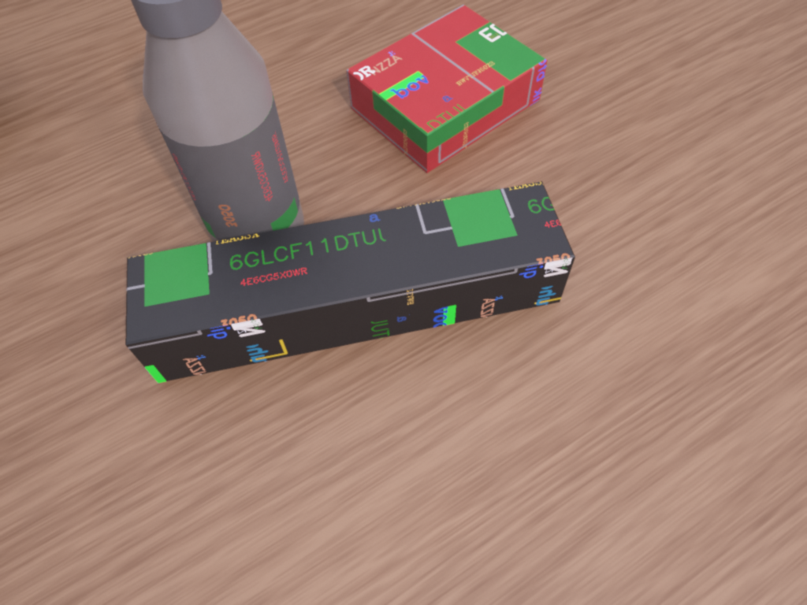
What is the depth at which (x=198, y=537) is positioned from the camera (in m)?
0.257

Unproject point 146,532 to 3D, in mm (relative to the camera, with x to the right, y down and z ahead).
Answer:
(-104, 93, 259)

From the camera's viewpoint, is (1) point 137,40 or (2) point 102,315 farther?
(1) point 137,40

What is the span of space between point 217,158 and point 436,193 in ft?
0.418

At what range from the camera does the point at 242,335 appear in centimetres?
27.4

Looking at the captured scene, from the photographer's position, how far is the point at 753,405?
28.0cm

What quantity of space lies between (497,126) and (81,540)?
0.294m

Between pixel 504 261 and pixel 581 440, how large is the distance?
0.084 metres

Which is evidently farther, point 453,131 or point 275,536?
point 453,131

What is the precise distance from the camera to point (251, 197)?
0.287 meters

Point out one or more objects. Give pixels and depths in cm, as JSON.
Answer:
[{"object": "bottle", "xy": [217, 117], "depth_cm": 24.7}]

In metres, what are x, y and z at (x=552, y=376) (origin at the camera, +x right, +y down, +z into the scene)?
(0.067, 0.033, 0.290)

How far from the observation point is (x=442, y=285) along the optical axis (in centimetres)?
27.4

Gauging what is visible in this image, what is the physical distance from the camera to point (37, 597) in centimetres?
24.7

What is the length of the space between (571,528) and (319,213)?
19.8 cm

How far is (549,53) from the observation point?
40.6cm

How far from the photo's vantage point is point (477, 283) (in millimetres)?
278
